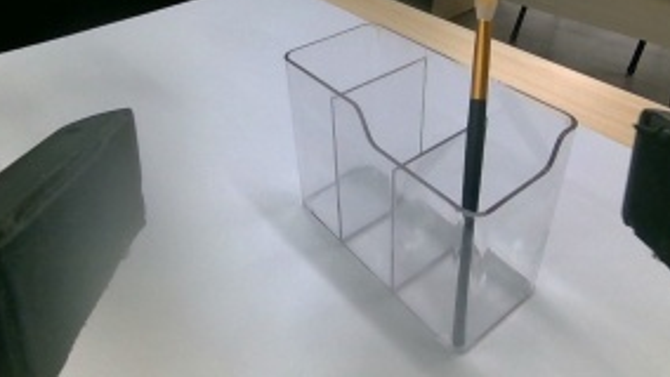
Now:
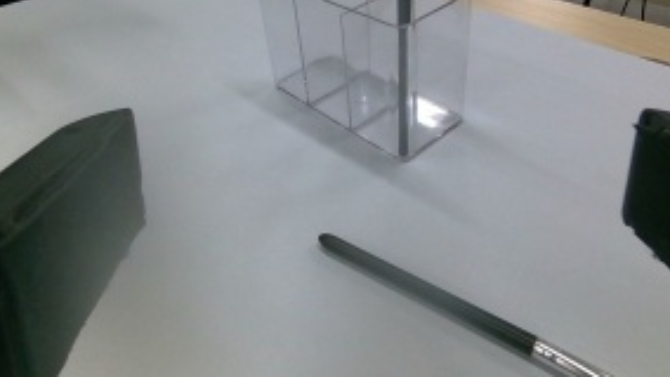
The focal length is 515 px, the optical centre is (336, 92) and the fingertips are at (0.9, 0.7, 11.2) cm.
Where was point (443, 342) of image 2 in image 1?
out of view
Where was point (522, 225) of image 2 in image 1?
out of view
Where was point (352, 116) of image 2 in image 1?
[395, 268]
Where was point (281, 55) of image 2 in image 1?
[311, 160]
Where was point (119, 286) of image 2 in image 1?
out of view
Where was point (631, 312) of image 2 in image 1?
out of view
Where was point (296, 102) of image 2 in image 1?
[325, 233]
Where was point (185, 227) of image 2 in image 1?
out of view
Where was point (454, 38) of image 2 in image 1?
[537, 212]
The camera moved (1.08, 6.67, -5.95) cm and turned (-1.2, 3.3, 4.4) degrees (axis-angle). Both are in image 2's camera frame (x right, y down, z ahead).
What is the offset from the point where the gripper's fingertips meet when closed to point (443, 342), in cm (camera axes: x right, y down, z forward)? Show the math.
Same point in image 1: out of view, so can't triangulate
Depth ≈ 19.8 cm
Right of the camera = (x − centre x) × depth / focal length = (443 − 336) × 19.8 / 515 = 4.1 cm
Down from the camera = (y − centre y) × depth / focal length = (342 − 92) × 19.8 / 515 = 9.6 cm
Offset = (right, down, depth) − fingertips = (4.1, 9.6, 19.8) − (0.9, 0.7, 11.2) = (3.2, 8.9, 8.6) cm
Between the fingers? no
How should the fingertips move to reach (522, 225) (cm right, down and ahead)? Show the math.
Same point in image 1: out of view, so can't triangulate
Depth ≈ 24.4 cm
Right of the camera = (x − centre x) × depth / focal length = (522 − 336) × 24.4 / 515 = 8.8 cm
Down from the camera = (y − centre y) × depth / focal length = (225 − 92) × 24.4 / 515 = 6.3 cm
Offset = (right, down, depth) − fingertips = (8.8, 6.3, 24.4) − (0.9, 0.7, 11.2) = (7.9, 5.6, 13.2) cm
Between the fingers? no
